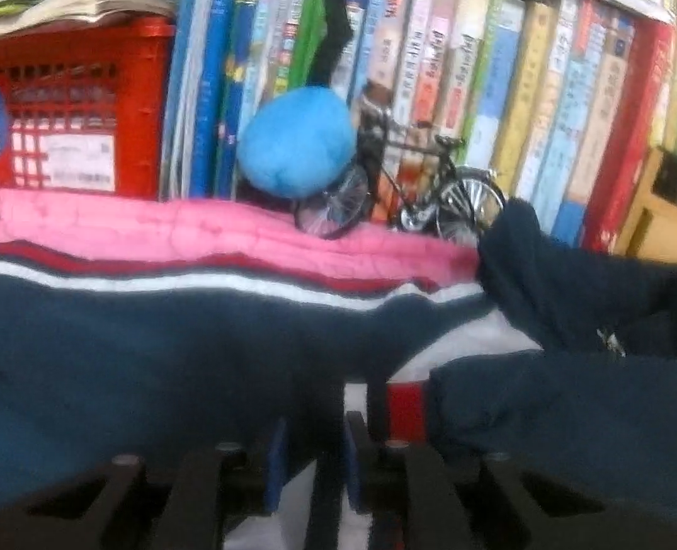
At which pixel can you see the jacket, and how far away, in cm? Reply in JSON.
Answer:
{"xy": [2, 385], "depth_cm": 13.7}

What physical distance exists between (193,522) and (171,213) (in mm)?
263

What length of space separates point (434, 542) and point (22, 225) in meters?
0.318

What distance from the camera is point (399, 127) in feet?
1.083

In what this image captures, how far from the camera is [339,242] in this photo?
0.304 metres

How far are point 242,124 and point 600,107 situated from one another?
274mm

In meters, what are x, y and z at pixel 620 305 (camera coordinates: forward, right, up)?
(0.267, 0.184, -0.016)

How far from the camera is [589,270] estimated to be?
0.281m

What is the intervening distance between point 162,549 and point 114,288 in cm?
17.7

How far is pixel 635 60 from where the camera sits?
0.934 ft

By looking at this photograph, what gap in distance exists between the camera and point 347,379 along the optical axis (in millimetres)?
176

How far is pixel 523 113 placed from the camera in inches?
13.25

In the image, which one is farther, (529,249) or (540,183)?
(540,183)

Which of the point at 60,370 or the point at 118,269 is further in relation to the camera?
the point at 118,269

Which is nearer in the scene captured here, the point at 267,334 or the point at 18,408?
the point at 18,408

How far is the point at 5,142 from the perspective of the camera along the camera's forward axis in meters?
0.291

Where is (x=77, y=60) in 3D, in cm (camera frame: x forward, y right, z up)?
(26.3, -17.5, 15.2)

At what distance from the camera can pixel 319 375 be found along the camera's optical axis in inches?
6.90
